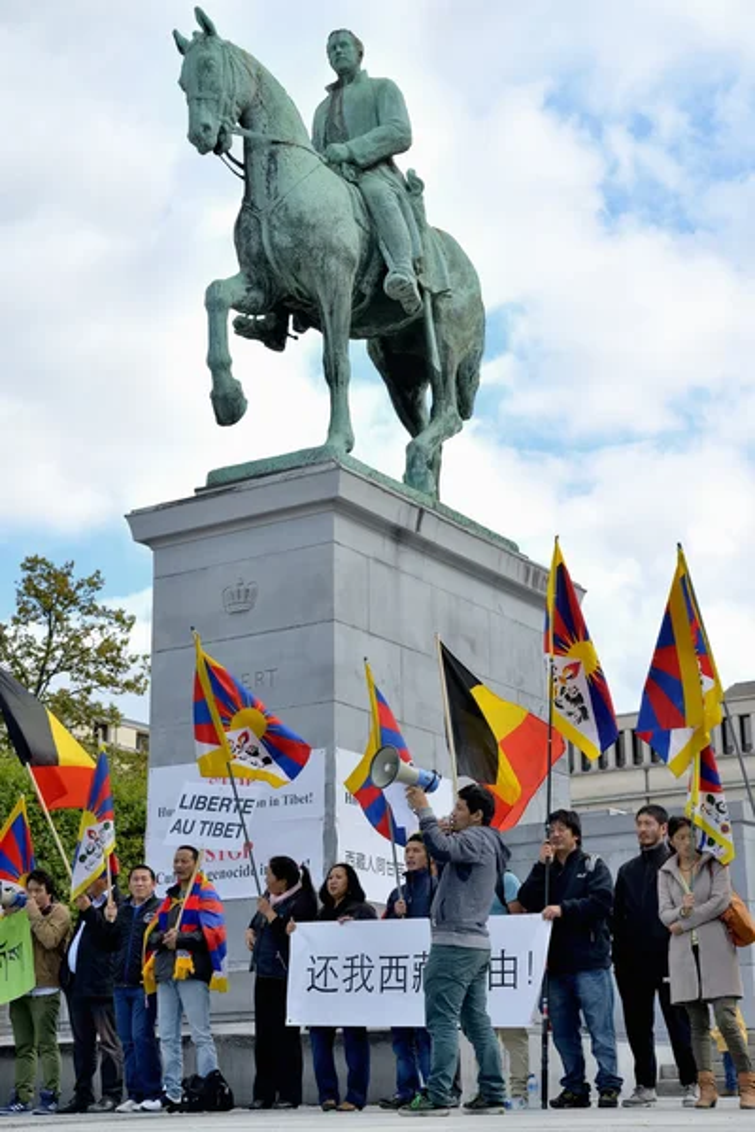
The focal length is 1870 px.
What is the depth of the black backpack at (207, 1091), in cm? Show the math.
Endpoints: (181, 1095), (233, 1095)
Physical size ≈ 34.2 cm
Size in pixels = 233 − 181 = 52 px
Depth = focal length × physical size ÷ size in pixels = 1870 × 34.2 ÷ 52 = 1229.9 cm
